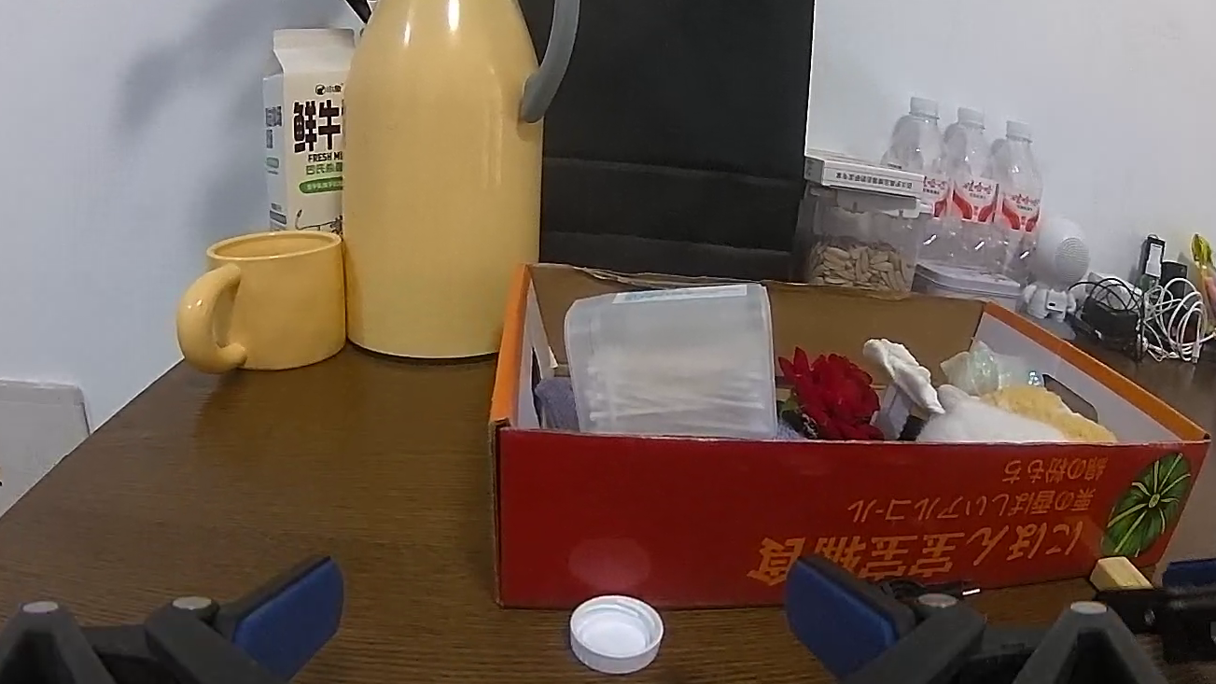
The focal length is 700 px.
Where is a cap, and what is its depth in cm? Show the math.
Pixel: (617, 634)
Edge pixels: (569, 635), (663, 635)
Size in pixels = 663 - 569 = 94 px
Physical size ~ 3.0 cm
Depth = focal length * physical size / size in pixels = 700 * 3.0 / 94 = 22.3 cm
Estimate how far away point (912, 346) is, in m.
0.442
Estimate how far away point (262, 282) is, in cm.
40.9
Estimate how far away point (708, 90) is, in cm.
53.7
